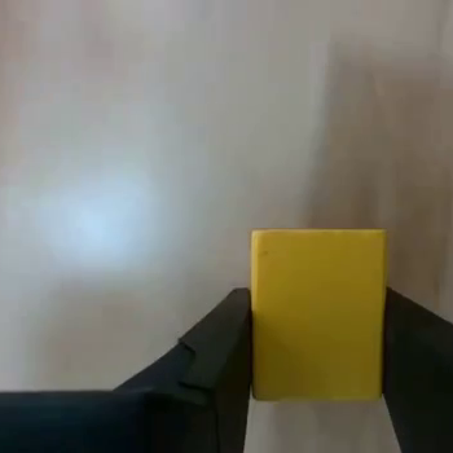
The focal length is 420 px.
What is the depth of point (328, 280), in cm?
9.2
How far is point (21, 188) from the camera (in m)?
0.11
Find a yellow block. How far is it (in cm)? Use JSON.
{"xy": [317, 267], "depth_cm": 9.2}
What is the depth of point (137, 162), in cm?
11.5
